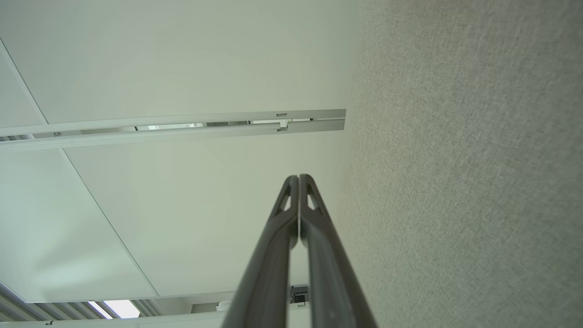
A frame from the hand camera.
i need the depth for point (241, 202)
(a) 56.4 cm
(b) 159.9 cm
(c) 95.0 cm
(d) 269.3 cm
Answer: c
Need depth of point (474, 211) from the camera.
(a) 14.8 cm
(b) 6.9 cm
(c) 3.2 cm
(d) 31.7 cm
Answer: a
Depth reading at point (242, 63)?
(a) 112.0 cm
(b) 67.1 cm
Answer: b
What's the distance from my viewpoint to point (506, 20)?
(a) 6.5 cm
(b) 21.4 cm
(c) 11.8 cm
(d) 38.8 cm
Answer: c
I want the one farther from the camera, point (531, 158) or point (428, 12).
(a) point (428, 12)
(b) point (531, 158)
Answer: a
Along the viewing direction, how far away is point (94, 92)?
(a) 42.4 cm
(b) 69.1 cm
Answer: b
